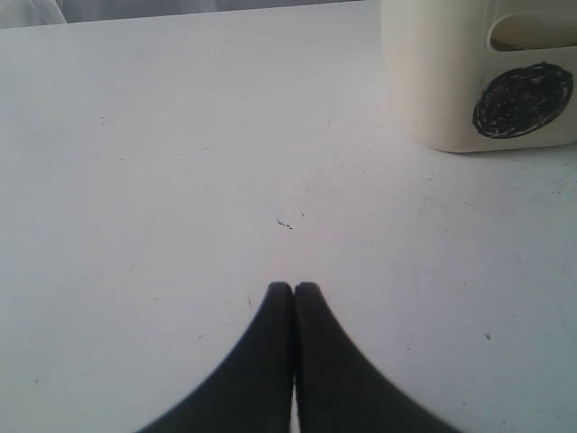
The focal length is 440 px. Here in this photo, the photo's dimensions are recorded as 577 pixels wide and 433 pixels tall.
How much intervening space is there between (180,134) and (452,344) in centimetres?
30.8

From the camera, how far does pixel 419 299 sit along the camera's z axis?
0.278 metres

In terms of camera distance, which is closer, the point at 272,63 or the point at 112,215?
the point at 112,215

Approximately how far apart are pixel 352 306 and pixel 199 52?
0.421 meters

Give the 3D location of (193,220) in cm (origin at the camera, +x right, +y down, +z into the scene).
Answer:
(-7.4, 1.9, 34.8)

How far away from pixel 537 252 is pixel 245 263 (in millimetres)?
196

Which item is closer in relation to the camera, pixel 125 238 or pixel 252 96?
pixel 125 238

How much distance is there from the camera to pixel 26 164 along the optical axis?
426 millimetres

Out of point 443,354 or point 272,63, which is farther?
point 272,63

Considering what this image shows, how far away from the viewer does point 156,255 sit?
1.064 feet

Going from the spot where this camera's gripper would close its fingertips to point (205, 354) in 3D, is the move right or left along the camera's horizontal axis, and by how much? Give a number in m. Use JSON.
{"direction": "left", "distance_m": 0.050}

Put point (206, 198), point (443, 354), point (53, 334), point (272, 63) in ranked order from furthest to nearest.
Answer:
point (272, 63) → point (206, 198) → point (53, 334) → point (443, 354)

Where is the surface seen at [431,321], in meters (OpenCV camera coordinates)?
(0.085, 0.075, 0.266)

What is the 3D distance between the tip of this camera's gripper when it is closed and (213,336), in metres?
0.167

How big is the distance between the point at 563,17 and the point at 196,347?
12.08 inches

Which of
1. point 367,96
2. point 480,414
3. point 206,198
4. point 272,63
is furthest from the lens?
point 272,63

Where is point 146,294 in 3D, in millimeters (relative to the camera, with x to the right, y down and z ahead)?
(-95, 66, 299)

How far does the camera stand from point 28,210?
0.376m

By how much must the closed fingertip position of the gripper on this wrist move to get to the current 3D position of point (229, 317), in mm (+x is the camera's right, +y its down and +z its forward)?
(-38, 44, 160)

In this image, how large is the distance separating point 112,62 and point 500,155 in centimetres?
47.5

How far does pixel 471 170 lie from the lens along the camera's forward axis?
362 mm

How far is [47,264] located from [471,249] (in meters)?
0.302

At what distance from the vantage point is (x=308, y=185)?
1.202ft

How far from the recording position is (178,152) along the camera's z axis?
419mm

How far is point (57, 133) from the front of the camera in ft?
1.522

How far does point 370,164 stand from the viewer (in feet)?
1.243

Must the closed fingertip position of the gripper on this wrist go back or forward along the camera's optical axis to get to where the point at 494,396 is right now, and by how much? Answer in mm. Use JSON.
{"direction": "forward", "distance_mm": 111}
